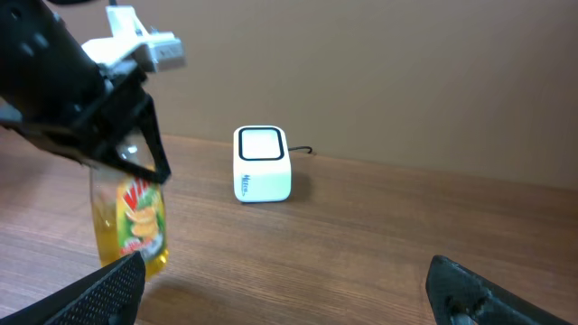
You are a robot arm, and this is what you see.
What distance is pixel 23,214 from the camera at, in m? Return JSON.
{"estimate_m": 0.415}
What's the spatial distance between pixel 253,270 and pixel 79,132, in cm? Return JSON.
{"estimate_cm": 23.1}
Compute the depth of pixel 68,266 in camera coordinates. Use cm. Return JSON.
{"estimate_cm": 33.0}
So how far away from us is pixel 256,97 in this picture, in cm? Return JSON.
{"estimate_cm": 61.9}
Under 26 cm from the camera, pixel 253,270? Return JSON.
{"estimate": false}
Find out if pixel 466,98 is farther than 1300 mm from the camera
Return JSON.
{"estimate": false}
